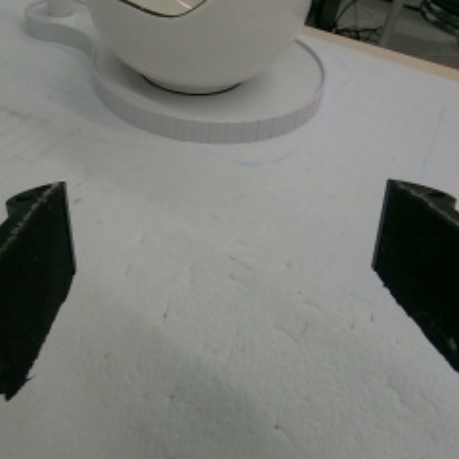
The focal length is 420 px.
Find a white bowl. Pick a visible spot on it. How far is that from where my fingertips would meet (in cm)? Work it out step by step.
Where the fingertips would meet: at (223, 261), depth ≈ 11.2 cm
White bowl: at (197, 44), depth ≈ 21.5 cm
Ahead = object depth - fingertip depth = 21.5 - 11.2 = 10.3 cm
Right of the fingertips ≈ -0.5 cm
Down from the fingertips ≈ -10.4 cm
Distance = sqrt(ahead^2 + right^2 + down^2) = sqrt(10.3^2 + (-0.5)^2 + (-10.4)^2) = 14.6 cm
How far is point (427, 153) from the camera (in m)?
0.262
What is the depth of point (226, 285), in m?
0.183
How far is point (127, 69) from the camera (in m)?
0.278
